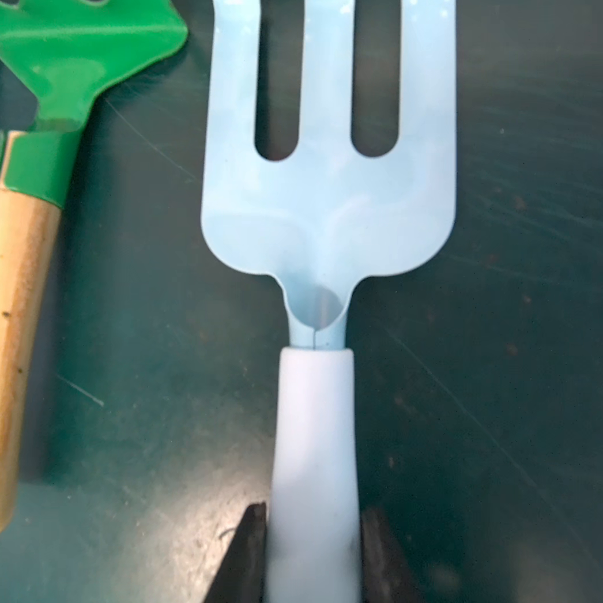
Input: To hold on to the green rake at (78, 64) for as long as possible while panning, which way should the camera go, left or right?
Output: left
Input: Which side, right or left, should the arm veer to avoid clipping the green rake at (78, 64)?
Output: right
